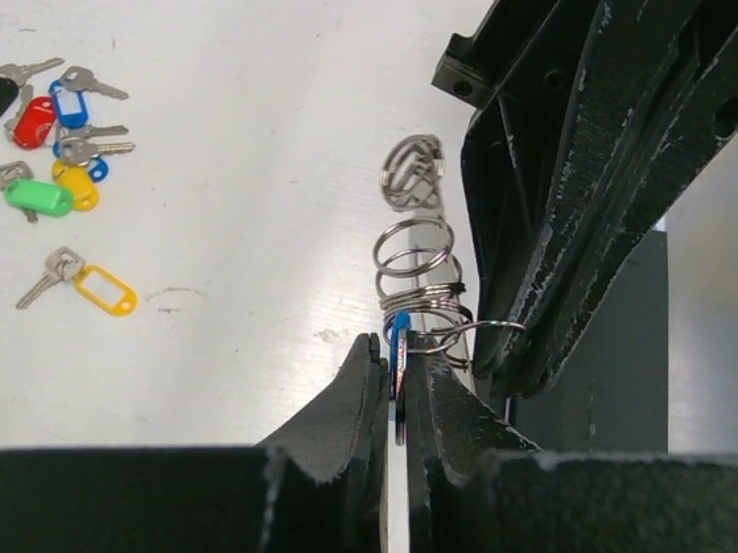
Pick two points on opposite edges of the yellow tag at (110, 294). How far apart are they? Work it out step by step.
Physical span ≈ 4.9 cm
Endpoints: (79, 273), (134, 310)
Span in the image = sqrt((134 - 79)^2 + (310 - 273)^2) = 66 px
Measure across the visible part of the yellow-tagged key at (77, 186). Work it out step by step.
Physical span ≈ 4.5 cm
Endpoints: (60, 160), (91, 207)
Span in the image = sqrt((91 - 60)^2 + (207 - 160)^2) = 56 px
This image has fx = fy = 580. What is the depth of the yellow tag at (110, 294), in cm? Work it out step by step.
Distance from the camera = focal length * physical span / span in the image = 580 * 4.9 / 66 = 43.1 cm
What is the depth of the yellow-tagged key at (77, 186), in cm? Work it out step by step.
Distance from the camera = focal length * physical span / span in the image = 580 * 4.5 / 56 = 46.6 cm
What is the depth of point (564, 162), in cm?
13.3
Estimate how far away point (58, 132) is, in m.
0.445
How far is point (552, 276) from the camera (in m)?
0.138
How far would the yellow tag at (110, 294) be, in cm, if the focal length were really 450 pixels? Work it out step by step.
Distance from the camera = focal length * physical span / span in the image = 450 * 4.9 / 66 = 33.4 cm
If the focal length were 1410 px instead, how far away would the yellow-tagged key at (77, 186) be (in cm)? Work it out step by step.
Distance from the camera = focal length * physical span / span in the image = 1410 * 4.5 / 56 = 113.3 cm
